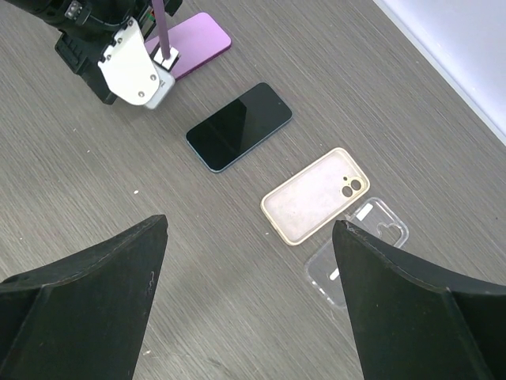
Input: Measure the width of the dark phone @ (224, 138) from the image.
Output: The dark phone @ (224, 138): about 7.0 cm.
Input: Find the distance between the dark phone @ (224, 138) and the glossy purple phone @ (199, 39).
Output: Somewhere around 16.0 cm.
Input: Depth to the case @ (373, 217), please.
Output: About 43.1 cm.
